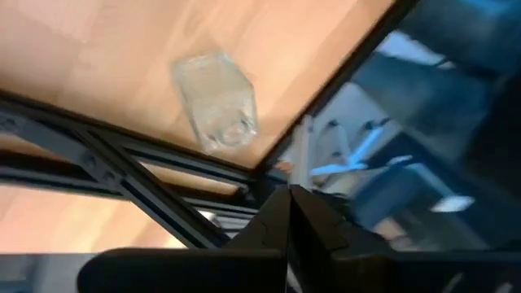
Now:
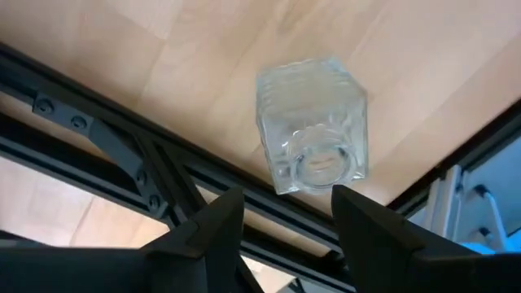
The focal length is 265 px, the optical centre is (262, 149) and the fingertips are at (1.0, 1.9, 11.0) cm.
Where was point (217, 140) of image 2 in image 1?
[139, 119]
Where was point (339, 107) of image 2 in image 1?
[237, 93]
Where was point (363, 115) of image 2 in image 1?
[252, 97]
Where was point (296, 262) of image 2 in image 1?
[216, 202]
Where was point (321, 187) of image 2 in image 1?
[233, 145]
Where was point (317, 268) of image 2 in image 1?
[231, 202]
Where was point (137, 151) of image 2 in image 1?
[78, 140]
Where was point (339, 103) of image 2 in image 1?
[237, 90]
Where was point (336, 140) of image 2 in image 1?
[240, 115]
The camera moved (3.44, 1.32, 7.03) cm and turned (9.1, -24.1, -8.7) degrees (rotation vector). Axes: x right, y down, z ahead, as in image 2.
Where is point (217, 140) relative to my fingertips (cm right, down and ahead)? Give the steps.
In image 1: (139, 119)
Lens distortion: small
With the camera's turn undone = (139, 119) rotated by (-9.1, 24.1, 8.7) degrees = (261, 154)
Shift in x = 261 - 217 = 44 px
Pixels from centre = 261 - 262 = -1 px
Depth = (focal length * move right - pixels from centre * move ahead) / shift = (265 * 3.44 - (-1) * 7.03) / 44 = (911.6 - (-7.03)) / 44 = 918.63 / 44 = 20.9 cm
Right of the camera = (x - centre x) * depth / focal length = (217 - 262) * 20.9 / 265 = -3.5 cm
Down from the camera = (y - centre y) * depth / focal length = (140 - 149) * 20.9 / 265 = -0.7 cm
Offset = (right, down, depth) - fingertips = (-3.5, -0.7, 20.9) - (1.0, 1.9, 11.0) = (-4.5, -2.6, 9.9) cm
Between the fingers? no
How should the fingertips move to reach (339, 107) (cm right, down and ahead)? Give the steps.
In image 1: (237, 93)
Lens distortion: small
With the camera's turn undone = (237, 93) rotated by (-9.1, 24.1, 8.7) degrees = (357, 140)
Shift in y = 140 - 107 = 33 px
Pixels from centre = 140 - 149 = -9 px
Depth = (focal length * move down - pixels from centre * move ahead) / shift = (265 * 1.32 - (-9) * 7.03) / 33 = (349.8 - (-63.27)) / 33 = 413.07 / 33 = 12.5 cm
Right of the camera = (x - centre x) * depth / focal length = (339 - 262) * 12.5 / 265 = 3.6 cm
Down from the camera = (y - centre y) * depth / focal length = (107 - 149) * 12.5 / 265 = -2.0 cm
Offset = (right, down, depth) - fingertips = (3.6, -2.0, 12.5) - (1.0, 1.9, 11.0) = (2.6, -3.9, 1.5) cm
Between the fingers? no
